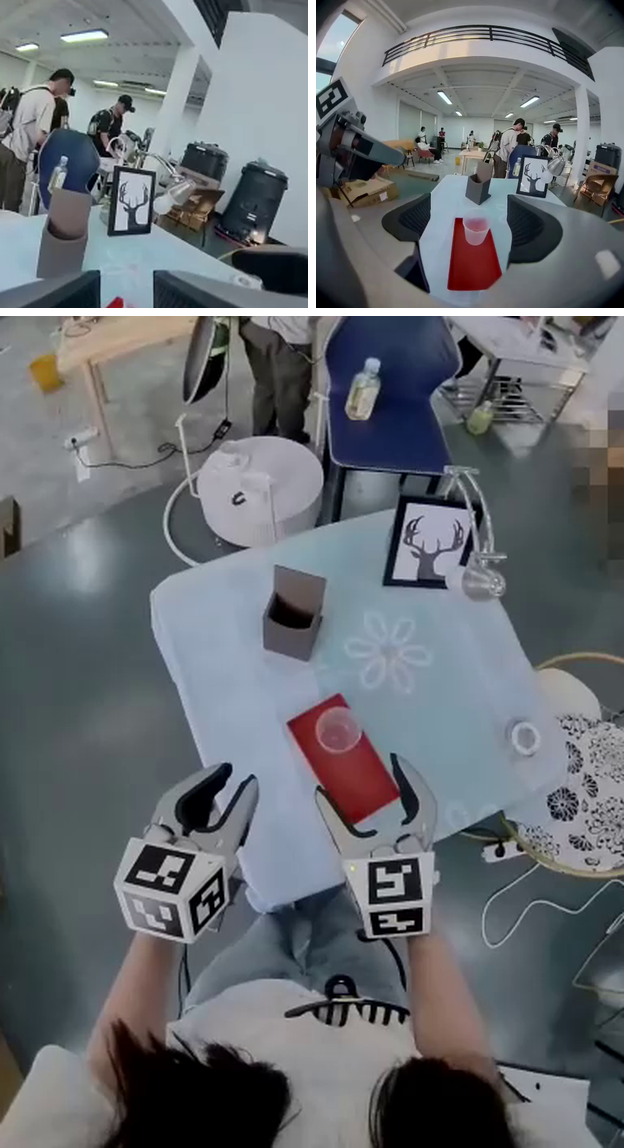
[INFO] depth of point (273, 120): 2.88 m
[INFO] d(point (141, 84), point (271, 139)): 3.44 m
[INFO] relative depth point (141, 84) wrt point (224, 99): 1.94 m
[INFO] camera range to point (33, 125): 1.34 m
[INFO] point (204, 266)/point (271, 139) closer to camera: point (204, 266)
[INFO] point (243, 94) distance to camera: 3.11 m
[INFO] point (243, 94) to point (273, 120) dist: 0.60 m
